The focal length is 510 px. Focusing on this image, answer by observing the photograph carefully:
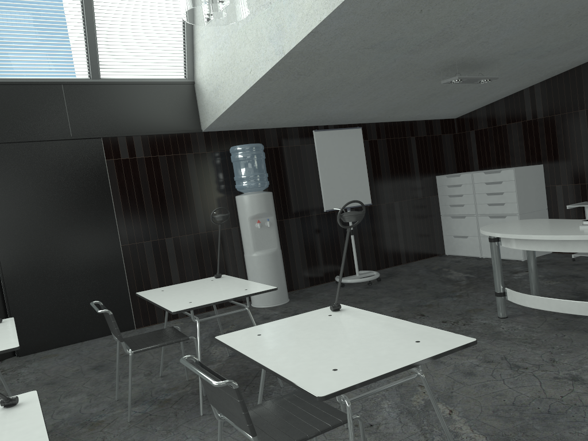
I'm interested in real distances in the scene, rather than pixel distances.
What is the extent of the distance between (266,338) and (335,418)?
0.46m

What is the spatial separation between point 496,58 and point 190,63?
10.4 feet

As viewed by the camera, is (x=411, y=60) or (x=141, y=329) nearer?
(x=411, y=60)

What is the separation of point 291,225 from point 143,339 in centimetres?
310

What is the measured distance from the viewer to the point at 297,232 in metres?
6.24

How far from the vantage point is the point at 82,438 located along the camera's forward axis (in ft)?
9.68

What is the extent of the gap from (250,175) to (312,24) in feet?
6.99

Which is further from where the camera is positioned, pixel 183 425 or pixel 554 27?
pixel 554 27

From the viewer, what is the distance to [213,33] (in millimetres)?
5020

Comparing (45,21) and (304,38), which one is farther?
(45,21)

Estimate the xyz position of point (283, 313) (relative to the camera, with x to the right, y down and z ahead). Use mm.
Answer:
(-109, 951, 5222)

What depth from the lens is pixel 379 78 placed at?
5.02 m

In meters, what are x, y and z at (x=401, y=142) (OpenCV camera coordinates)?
(1.50, -1.09, 7.11)

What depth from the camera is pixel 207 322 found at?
522cm

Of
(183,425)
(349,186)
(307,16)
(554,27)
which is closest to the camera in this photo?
(183,425)

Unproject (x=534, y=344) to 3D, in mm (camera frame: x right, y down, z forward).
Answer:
(1671, 860, 3540)

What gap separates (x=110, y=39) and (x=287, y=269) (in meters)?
3.16

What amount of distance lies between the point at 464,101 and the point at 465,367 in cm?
441

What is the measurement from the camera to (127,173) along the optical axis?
17.1 feet

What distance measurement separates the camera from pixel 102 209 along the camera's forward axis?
5103mm

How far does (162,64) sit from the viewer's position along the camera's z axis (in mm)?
5428

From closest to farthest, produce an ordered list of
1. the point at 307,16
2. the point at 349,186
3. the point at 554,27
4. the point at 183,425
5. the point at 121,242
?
1. the point at 183,425
2. the point at 307,16
3. the point at 554,27
4. the point at 121,242
5. the point at 349,186

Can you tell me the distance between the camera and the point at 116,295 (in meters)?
5.18
